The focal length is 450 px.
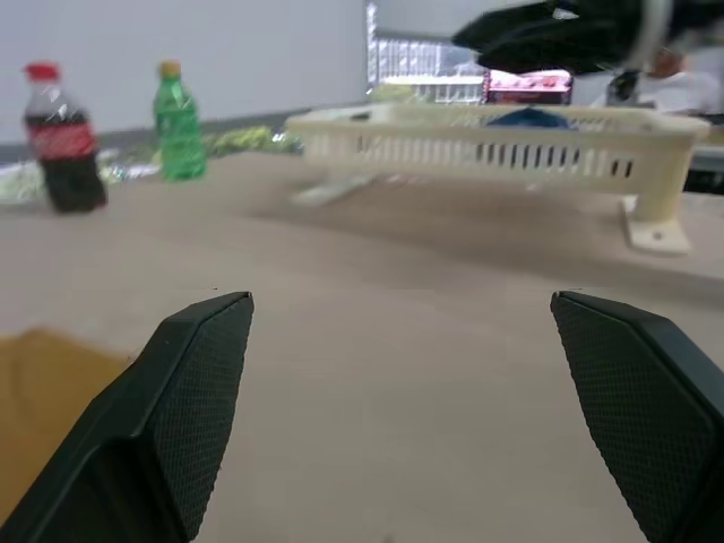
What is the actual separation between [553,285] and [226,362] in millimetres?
267

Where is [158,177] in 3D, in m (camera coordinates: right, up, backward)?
(-0.287, 0.138, -0.631)

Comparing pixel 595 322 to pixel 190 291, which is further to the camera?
pixel 190 291

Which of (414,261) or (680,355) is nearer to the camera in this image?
(680,355)

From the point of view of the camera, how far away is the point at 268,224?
0.433 metres

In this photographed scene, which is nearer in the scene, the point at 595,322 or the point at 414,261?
the point at 595,322

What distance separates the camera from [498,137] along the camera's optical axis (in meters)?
0.339

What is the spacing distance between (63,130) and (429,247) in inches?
14.91

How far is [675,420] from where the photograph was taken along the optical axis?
0.063 metres

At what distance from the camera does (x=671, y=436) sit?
0.063 m

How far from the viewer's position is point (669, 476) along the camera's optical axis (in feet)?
0.209

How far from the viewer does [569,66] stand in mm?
324

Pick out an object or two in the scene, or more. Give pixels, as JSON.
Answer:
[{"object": "blue sock", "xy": [529, 114]}]

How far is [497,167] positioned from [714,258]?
6.94 inches

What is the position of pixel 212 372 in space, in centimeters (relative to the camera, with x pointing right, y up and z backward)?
(-2.6, -1.7, -7.7)

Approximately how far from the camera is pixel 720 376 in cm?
6.2

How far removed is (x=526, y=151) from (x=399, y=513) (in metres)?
0.281

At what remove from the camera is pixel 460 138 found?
1.156 ft
